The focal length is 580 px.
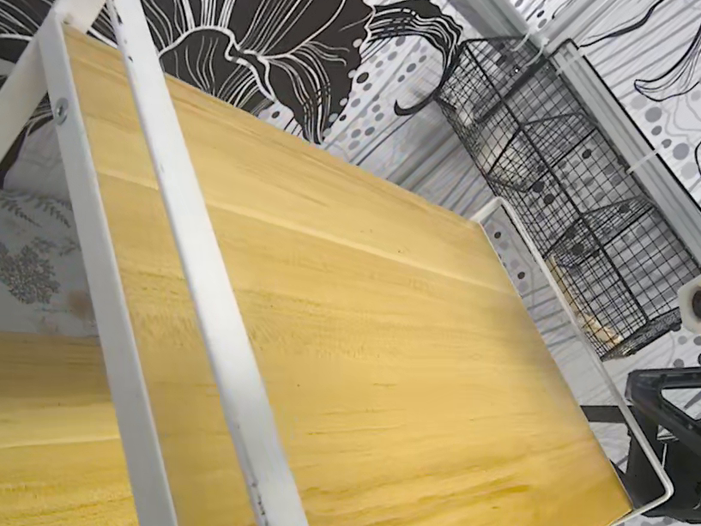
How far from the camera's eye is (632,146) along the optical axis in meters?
0.701

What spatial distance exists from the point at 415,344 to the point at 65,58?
15.9cm

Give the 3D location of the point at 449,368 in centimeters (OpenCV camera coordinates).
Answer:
(4.6, 4.5, 25.8)

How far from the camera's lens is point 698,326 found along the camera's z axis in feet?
1.155

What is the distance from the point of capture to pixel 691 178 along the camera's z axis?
674mm

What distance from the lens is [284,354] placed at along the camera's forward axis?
0.183 meters

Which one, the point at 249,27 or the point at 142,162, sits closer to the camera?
the point at 142,162

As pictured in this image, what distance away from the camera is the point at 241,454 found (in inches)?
4.78

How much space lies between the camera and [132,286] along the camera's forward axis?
15.0 centimetres

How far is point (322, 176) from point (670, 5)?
2.124 feet

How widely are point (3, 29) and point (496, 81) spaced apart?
543mm

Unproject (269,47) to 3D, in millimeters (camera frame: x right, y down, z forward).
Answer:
(-79, -202, 608)

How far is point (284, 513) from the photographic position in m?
0.118

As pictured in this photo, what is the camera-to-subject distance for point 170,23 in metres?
0.537

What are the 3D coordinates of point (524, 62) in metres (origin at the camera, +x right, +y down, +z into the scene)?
(0.227, -0.239, 0.754)

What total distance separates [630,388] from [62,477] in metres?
0.287

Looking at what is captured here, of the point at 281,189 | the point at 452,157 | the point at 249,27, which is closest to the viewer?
the point at 281,189

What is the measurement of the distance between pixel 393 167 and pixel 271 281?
0.694 m

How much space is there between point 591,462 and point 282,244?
22.0 centimetres

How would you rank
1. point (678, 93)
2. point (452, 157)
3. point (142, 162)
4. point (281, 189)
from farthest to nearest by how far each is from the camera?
point (452, 157) → point (678, 93) → point (281, 189) → point (142, 162)

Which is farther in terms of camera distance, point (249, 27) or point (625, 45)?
point (625, 45)

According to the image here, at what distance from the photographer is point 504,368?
0.303m

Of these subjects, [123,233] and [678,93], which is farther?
[678,93]
